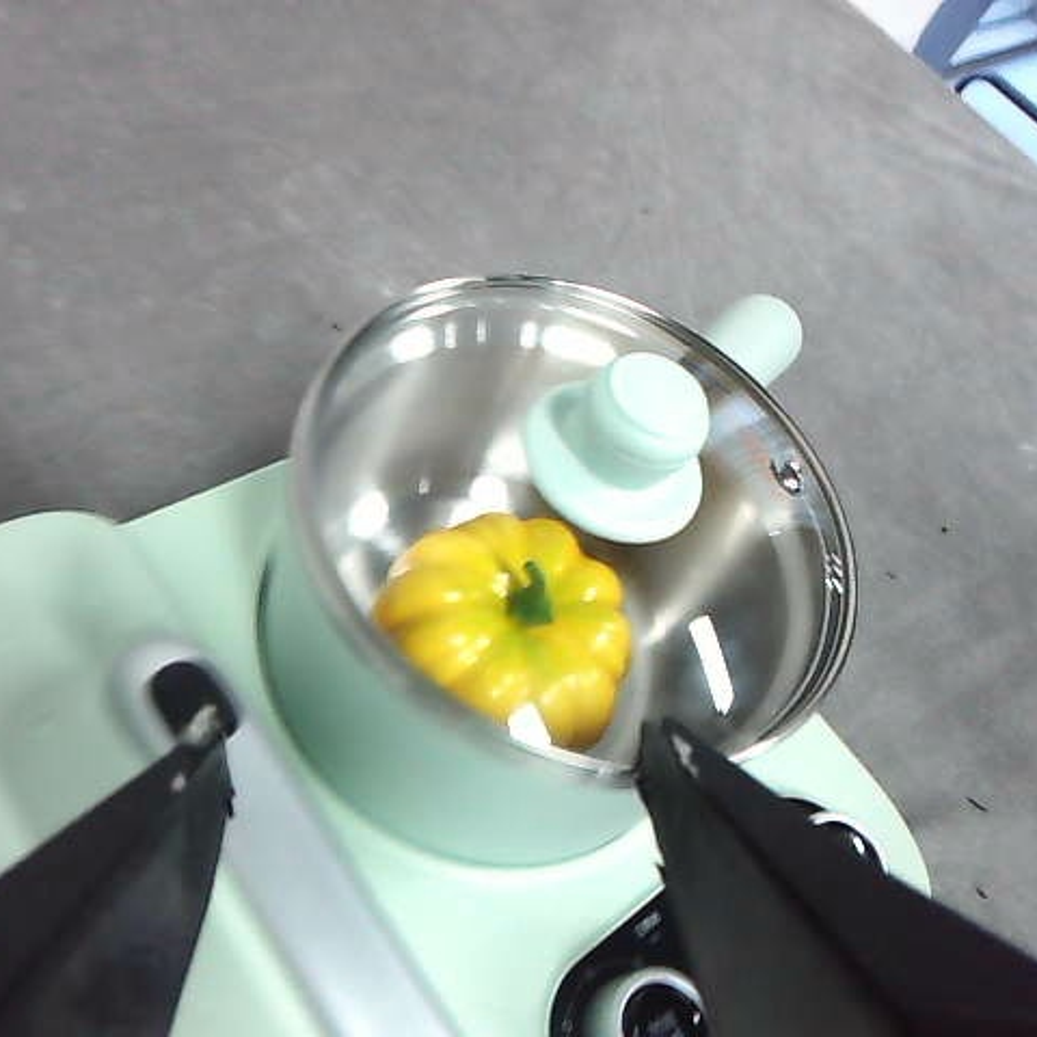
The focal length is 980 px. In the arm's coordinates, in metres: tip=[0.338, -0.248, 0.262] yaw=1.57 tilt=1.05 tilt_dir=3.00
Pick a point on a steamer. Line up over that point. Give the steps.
Steamer: at (381, 746)
Where the gripper would land: (329, 977)
Error right in the picture ≈ 0.011 m
Error up in the picture ≈ 0.058 m
Picture right, in the arm's axes = (cos(yaw), sin(yaw)) = (cos(1.57), sin(1.57)) = (0.001, 1.000)
Picture up, in the arm's axes = (-sin(yaw), cos(yaw)) = (-1.000, 0.001)
Move = error right × picture right + error up × picture up = 0.011 × (0.001, 1.000) + 0.058 × (-1.000, 0.001) = (-0.058, 0.011) m
Goal = tip + move = (0.338, -0.248) + (-0.058, 0.011) = (0.280, -0.237) m
Distance to move = √((-0.058)² + 0.011²) = 0.059 m
Already lined up (within 0.02 m)? 0.059 ≥ 0.02, so no
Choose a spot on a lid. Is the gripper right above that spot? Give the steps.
Lid: at (748, 625)
Where the gripper would land: (329, 977)
Error right in the picture ≈ 0.116 m
Error up in the picture ≈ 0.101 m
Picture right, in the arm's axes = (cos(yaw), sin(yaw)) = (cos(1.57), sin(1.57)) = (0.001, 1.000)
Picture up, in the arm's axes = (-sin(yaw), cos(yaw)) = (-1.000, 0.001)
Move = error right × picture right + error up × picture up = 0.116 × (0.001, 1.000) + 0.101 × (-1.000, 0.001) = (-0.101, 0.116) m
Goal = tip + move = (0.338, -0.248) + (-0.101, 0.116) = (0.237, -0.132) m
Distance to move = √((-0.101)² + 0.116²) = 0.154 m
Lined up (within 0.02 m)? 0.154 ≥ 0.02, so no
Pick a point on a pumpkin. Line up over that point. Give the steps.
Pumpkin: at (506, 616)
Where the gripper would land: (329, 977)
Error right in the picture ≈ 0.046 m
Error up in the picture ≈ 0.101 m
Picture right, in the arm's axes = (cos(yaw), sin(yaw)) = (cos(1.57), sin(1.57)) = (0.001, 1.000)
Picture up, in the arm's axes = (-sin(yaw), cos(yaw)) = (-1.000, 0.001)
Move = error right × picture right + error up × picture up = 0.046 × (0.001, 1.000) + 0.101 × (-1.000, 0.001) = (-0.101, 0.046) m
Goal = tip + move = (0.338, -0.248) + (-0.101, 0.046) = (0.237, -0.202) m
Distance to move = √((-0.101)² + 0.046²) = 0.111 m
Already lined up (within 0.02 m)? 0.111 ≥ 0.02, so no
